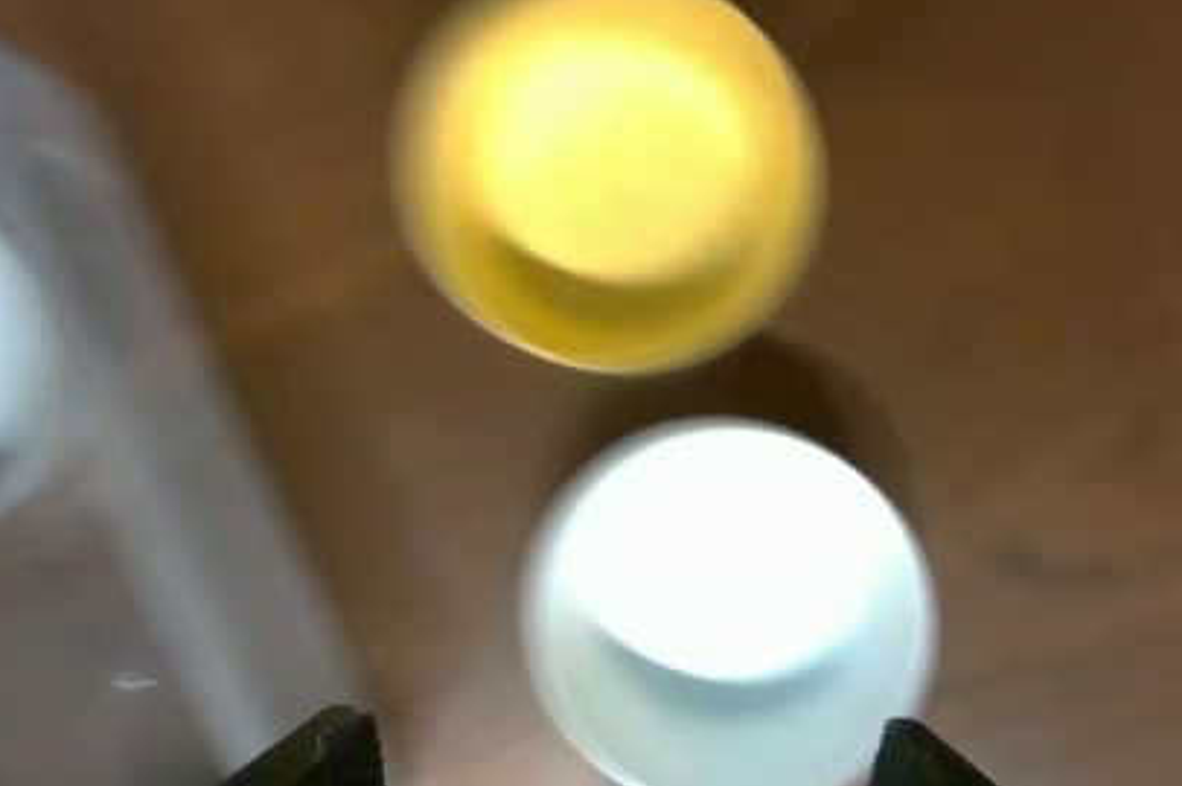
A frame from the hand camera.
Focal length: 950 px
The yellow bowl lies at roughly 0.325 metres from the camera.
The width across the yellow bowl works out to 0.152 metres.
